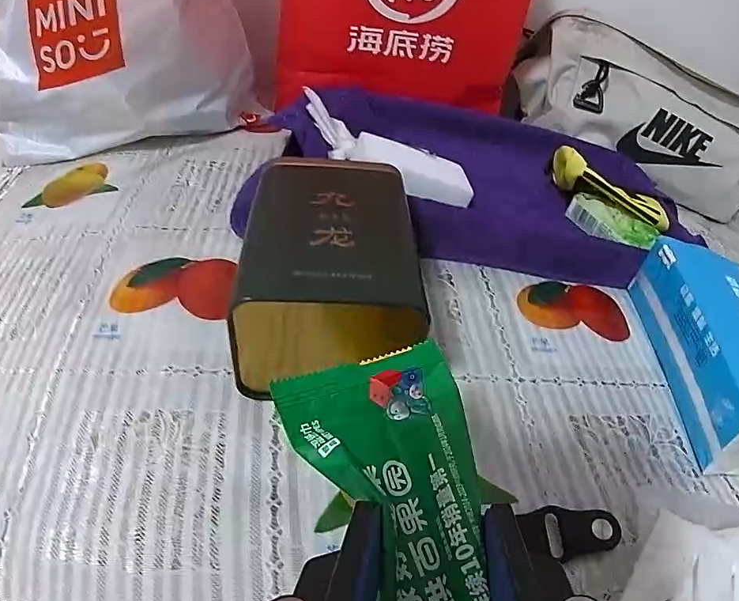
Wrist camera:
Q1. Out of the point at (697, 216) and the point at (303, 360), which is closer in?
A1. the point at (303, 360)

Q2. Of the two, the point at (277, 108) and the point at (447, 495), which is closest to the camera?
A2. the point at (447, 495)

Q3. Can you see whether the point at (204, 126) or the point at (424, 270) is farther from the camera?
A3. the point at (204, 126)

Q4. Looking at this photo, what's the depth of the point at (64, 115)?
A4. about 34.0 centimetres

